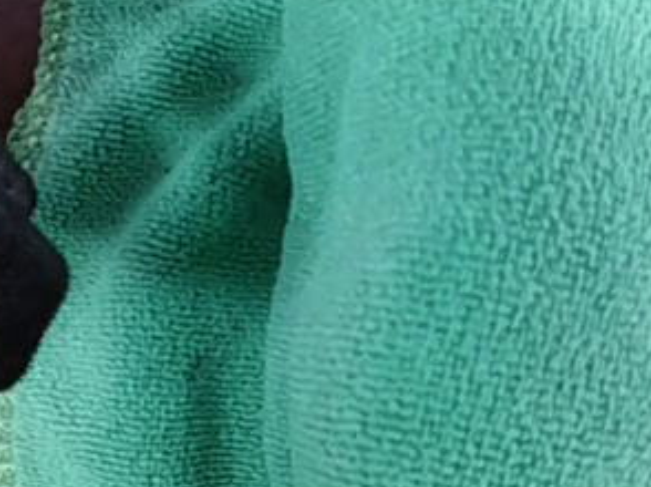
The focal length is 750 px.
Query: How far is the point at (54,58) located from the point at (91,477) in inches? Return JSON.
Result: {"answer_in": 2.7}
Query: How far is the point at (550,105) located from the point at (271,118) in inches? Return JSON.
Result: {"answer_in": 2.2}
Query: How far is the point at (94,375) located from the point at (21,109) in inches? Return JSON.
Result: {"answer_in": 1.8}
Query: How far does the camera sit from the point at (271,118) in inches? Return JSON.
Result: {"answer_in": 4.5}
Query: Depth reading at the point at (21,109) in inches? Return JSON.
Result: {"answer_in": 4.8}
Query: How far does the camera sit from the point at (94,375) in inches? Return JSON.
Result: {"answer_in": 4.4}
